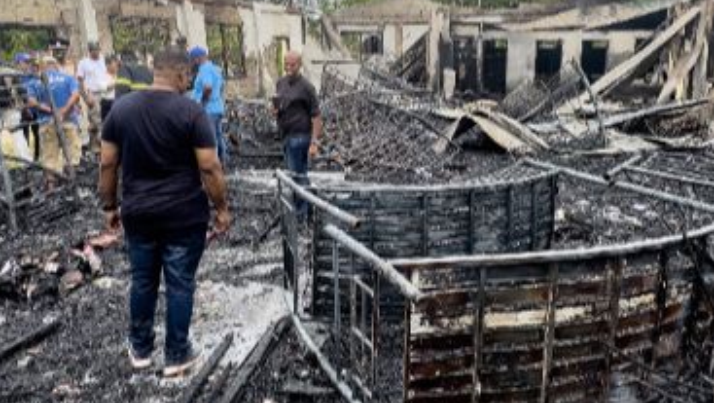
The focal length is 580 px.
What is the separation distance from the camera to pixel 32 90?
27.4 ft

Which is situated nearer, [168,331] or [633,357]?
[633,357]

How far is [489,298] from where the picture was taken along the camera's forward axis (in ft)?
8.93

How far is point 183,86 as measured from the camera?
354cm

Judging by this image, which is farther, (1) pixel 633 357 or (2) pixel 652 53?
(2) pixel 652 53

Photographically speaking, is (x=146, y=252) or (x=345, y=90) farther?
(x=345, y=90)

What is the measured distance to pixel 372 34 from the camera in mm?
30930

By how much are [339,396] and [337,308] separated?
555 millimetres

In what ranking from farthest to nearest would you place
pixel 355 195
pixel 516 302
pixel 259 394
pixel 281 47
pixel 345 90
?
pixel 281 47, pixel 345 90, pixel 355 195, pixel 259 394, pixel 516 302

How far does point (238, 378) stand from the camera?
3.49 m

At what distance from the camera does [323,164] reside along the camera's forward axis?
987 centimetres

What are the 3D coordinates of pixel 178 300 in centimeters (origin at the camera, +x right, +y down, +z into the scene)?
(-107, 60, 354)

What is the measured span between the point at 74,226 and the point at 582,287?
19.5ft

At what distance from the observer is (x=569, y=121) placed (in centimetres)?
1280

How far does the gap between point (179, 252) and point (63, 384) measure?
1.17m

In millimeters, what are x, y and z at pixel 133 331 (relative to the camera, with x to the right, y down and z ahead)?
(-1390, 821, 3689)

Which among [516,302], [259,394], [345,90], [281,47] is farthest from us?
[281,47]

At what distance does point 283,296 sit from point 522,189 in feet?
7.01

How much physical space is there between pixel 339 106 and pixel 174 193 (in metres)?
8.57

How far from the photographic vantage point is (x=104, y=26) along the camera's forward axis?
12.7 meters

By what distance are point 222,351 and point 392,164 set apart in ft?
19.7

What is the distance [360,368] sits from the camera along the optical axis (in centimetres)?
312

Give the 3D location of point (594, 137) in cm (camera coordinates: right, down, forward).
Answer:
(453, -121, 1087)
